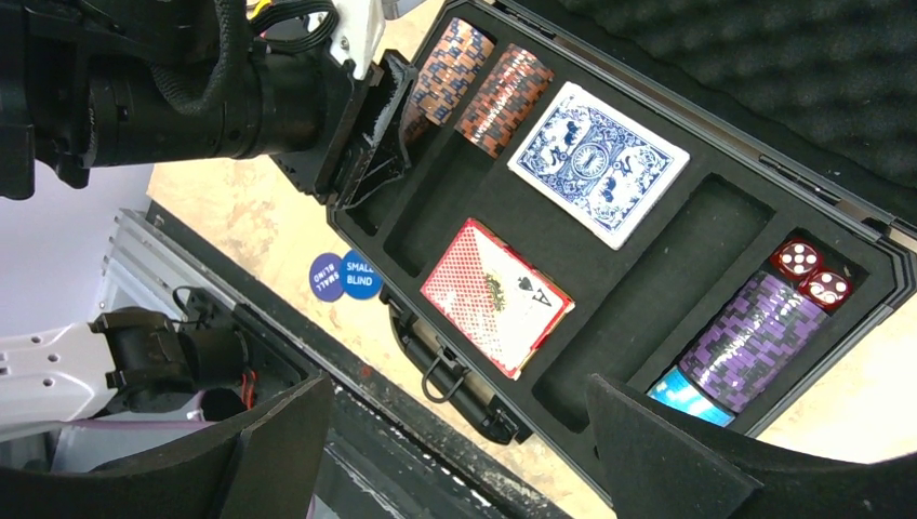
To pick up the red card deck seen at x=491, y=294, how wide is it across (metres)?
The red card deck seen at x=491, y=294: about 0.089 m.
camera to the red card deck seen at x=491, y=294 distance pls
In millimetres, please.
Approximately 313 mm.
